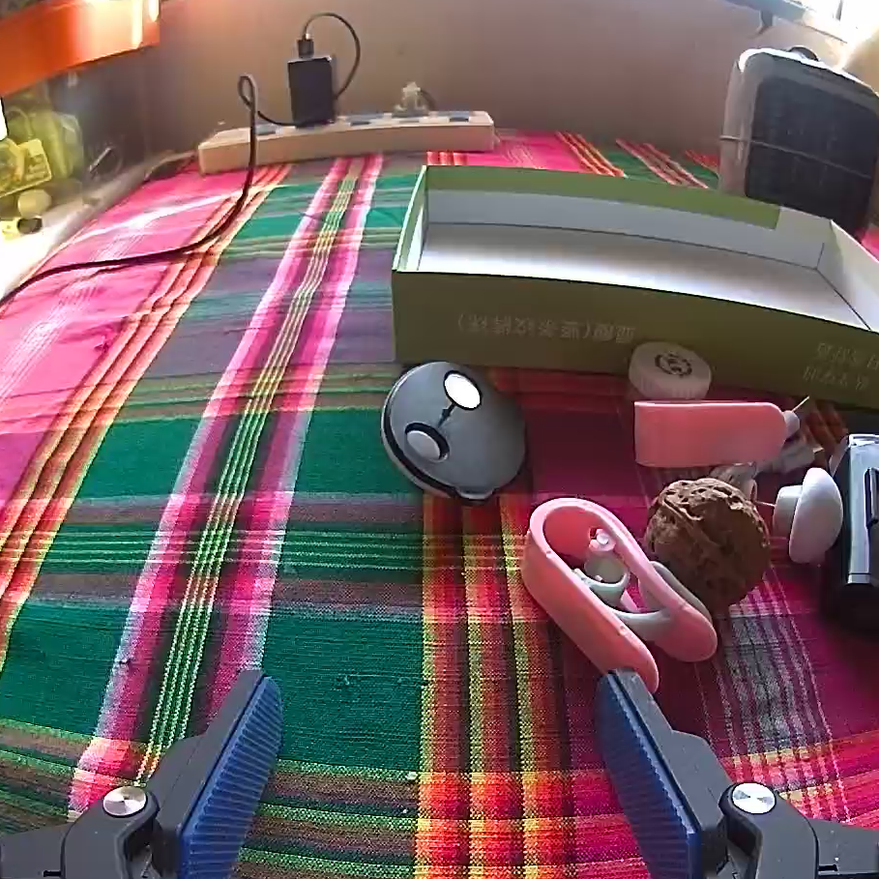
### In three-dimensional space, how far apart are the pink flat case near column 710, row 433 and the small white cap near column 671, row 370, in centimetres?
3.0 cm.

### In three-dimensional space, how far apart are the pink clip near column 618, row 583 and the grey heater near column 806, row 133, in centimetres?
35.9 cm.

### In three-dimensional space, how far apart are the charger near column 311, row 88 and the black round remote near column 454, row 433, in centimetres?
43.4 cm.

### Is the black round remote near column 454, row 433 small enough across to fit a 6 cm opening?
Yes.

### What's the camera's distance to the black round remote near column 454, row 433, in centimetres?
15.5 cm.

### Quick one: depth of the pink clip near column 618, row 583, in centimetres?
12.5 cm.

